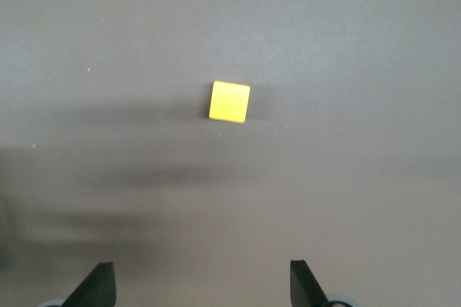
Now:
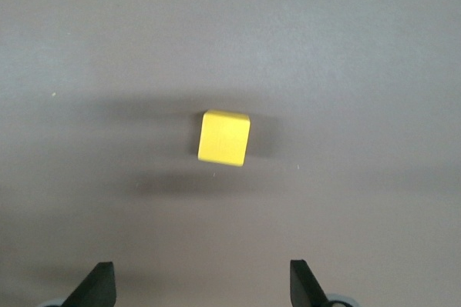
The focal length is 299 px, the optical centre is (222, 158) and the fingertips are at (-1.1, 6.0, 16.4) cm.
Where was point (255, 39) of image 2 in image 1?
[253, 24]
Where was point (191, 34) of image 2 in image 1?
[201, 20]
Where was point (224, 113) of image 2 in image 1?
[229, 82]
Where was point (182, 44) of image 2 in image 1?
[194, 28]
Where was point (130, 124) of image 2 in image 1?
[151, 93]
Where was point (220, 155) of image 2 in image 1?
[226, 114]
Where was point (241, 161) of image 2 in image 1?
[243, 118]
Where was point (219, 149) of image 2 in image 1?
[226, 110]
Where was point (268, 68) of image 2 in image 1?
[263, 47]
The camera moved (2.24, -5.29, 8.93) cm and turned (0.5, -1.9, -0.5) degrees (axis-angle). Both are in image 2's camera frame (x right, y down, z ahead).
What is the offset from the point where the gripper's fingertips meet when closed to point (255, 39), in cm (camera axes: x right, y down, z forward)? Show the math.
Match in image 1: (253, 24)
Lens distortion: small
With the camera's turn undone = (253, 24) rotated by (-0.5, 1.9, 0.5) degrees = (264, 27)
Parallax in y = 27 - 39 = -12 px
Pixels from centre = 27 - 158 = -131 px
Depth = (focal length * move down - pixels from centre * move ahead) / parallax = (299 * (-5.29) - (-131) * 8.93) / (-12) = (-1581.71 - (-1169.83)) / (-12) = -411.88 / (-12) = 34.3 cm
Right of the camera = (x - centre x) * depth / focal length = (255 - 222) * 34.3 / 299 = 3.8 cm
Down from the camera = (y - centre y) * depth / focal length = (39 - 158) * 34.3 / 299 = -13.7 cm
Offset = (right, down, depth) - fingertips = (3.8, -13.7, 34.3) - (-1.1, 6.0, 16.4) = (4.9, -19.7, 17.9) cm
If I closed now, would that point be between the fingertips? no
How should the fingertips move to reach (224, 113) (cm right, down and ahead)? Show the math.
Match in image 1: (229, 82)
Lens distortion: small
With the camera's turn undone = (229, 82) rotated by (-0.5, 1.9, 0.5) degrees = (240, 85)
Parallax in y = 85 - 113 = -28 px
Pixels from centre = 85 - 158 = -73 px
Depth = (focal length * move down - pixels from centre * move ahead) / parallax = (299 * (-5.29) - (-73) * 8.93) / (-28) = (-1581.71 - (-651.89)) / (-28) = -929.82 / (-28) = 33.2 cm
Right of the camera = (x - centre x) * depth / focal length = (224 - 222) * 33.2 / 299 = 0.2 cm
Down from the camera = (y - centre y) * depth / focal length = (113 - 158) * 33.2 / 299 = -5.0 cm
Offset = (right, down, depth) - fingertips = (0.2, -5.0, 33.2) - (-1.1, 6.0, 16.4) = (1.3, -11.0, 16.8) cm
If I closed now, would that point be between the fingertips? no
